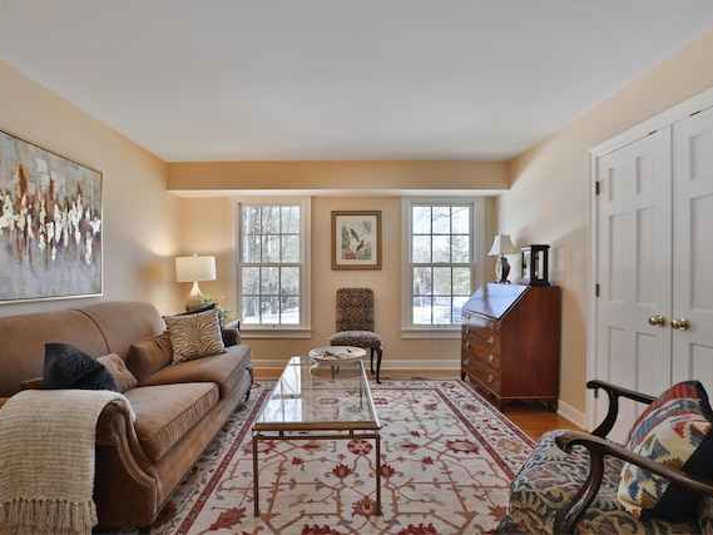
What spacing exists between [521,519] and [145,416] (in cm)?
173

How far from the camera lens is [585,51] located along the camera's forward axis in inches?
81.5

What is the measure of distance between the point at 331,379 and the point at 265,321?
2.13 metres

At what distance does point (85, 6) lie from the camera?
1.67 meters

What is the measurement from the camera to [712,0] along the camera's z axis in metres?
1.70

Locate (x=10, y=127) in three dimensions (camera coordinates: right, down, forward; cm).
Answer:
(-212, -86, 216)

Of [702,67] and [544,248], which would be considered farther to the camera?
[544,248]

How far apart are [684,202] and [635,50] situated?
0.91 m

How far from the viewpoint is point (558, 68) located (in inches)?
88.2

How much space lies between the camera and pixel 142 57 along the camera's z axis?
6.77 feet

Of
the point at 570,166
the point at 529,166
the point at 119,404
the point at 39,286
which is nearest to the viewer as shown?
the point at 119,404

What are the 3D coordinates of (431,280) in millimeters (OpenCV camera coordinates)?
(951, 158, 4567)

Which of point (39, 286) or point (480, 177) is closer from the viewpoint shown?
point (39, 286)

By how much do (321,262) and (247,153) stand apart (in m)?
1.53

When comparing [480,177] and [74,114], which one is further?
[480,177]

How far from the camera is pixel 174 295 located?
13.9 ft

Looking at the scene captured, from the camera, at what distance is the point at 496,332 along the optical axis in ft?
10.6

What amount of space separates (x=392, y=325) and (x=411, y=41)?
321cm

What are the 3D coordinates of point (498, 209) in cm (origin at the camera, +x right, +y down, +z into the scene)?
(176, -72, 451)

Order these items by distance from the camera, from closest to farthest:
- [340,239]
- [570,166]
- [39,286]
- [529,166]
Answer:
[39,286], [570,166], [529,166], [340,239]

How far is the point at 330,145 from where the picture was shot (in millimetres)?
3599

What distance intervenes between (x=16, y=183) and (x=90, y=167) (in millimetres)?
703

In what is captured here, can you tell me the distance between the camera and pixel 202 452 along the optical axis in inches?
90.8
